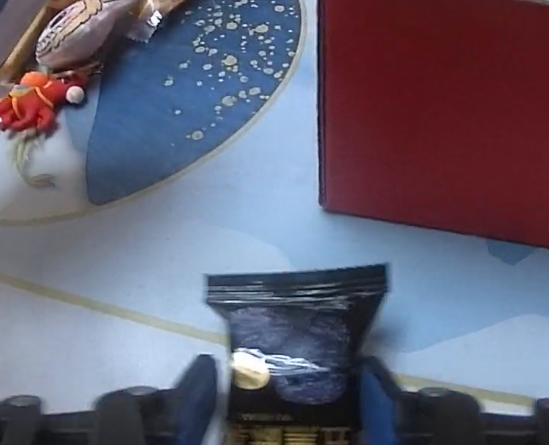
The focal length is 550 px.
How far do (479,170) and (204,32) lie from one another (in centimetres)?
17.4

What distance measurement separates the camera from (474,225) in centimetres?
19.5

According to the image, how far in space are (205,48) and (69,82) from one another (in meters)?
0.072

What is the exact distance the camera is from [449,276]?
0.638ft

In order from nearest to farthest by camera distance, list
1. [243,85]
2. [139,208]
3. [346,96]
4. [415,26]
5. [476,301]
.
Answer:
[415,26] → [346,96] → [476,301] → [139,208] → [243,85]

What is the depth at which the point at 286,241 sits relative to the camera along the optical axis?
8.18 inches

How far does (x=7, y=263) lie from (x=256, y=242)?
0.350 feet

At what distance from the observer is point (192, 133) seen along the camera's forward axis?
0.789 ft

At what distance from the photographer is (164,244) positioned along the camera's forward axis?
21.1 centimetres

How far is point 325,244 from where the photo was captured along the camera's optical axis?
205 millimetres

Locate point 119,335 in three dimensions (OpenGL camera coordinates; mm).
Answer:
(-57, -41, -191)

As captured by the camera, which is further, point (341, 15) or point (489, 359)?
point (489, 359)

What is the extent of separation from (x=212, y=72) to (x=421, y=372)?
171 millimetres

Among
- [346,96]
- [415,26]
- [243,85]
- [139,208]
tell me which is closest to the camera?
[415,26]

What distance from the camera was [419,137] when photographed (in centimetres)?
16.4

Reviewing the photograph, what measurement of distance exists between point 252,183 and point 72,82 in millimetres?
111

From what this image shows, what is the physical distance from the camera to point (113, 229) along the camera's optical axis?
21.6 centimetres

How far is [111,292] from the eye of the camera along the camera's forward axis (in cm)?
20.1

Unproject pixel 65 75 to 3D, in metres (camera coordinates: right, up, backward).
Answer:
(-0.104, 0.074, -0.252)

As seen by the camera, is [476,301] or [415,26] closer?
[415,26]

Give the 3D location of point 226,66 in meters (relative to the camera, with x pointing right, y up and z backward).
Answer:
(-0.024, 0.078, -0.263)

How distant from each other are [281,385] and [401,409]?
0.147ft

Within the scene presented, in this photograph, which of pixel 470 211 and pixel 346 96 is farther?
pixel 470 211
